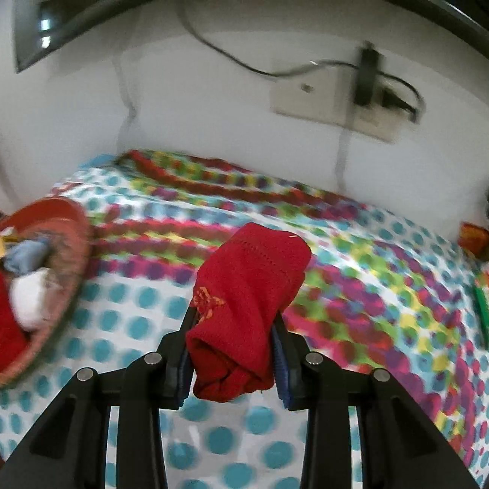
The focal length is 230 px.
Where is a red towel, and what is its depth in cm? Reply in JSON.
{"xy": [251, 279], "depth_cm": 10.7}
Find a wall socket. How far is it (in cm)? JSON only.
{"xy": [320, 96], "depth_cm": 22.6}
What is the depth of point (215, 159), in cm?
36.0
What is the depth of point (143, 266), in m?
0.247
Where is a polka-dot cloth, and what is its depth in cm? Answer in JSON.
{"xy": [245, 442], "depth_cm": 13.3}
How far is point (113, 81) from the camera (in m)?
0.291
